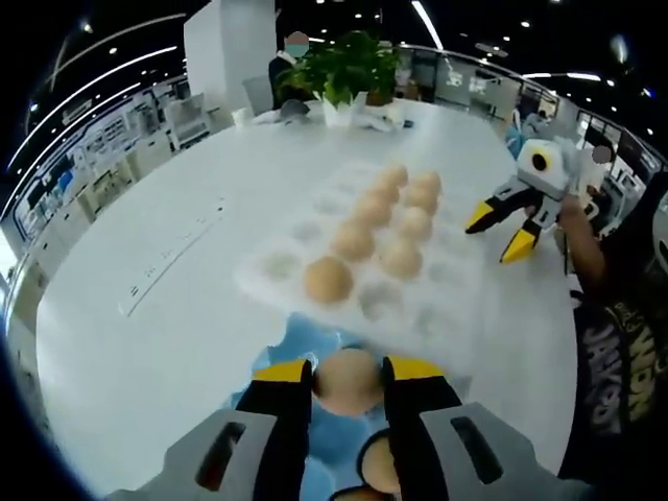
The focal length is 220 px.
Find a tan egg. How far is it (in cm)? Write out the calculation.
Position in the image: (328, 277)
Edge pixels: (305, 286), (351, 273)
Size in pixels = √((351 − 305)² + (286 − 273)²) = 48 px
Actual size ≈ 4.0 cm
Distance = focal length × actual size ÷ size in pixels = 220 × 4.0 ÷ 48 = 18.3 cm
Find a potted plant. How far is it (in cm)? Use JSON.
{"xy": [339, 72], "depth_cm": 42.5}
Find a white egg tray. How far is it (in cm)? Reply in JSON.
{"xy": [425, 317], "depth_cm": 16.7}
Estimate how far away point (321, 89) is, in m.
0.506
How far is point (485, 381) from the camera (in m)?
0.148
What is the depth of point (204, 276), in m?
0.236
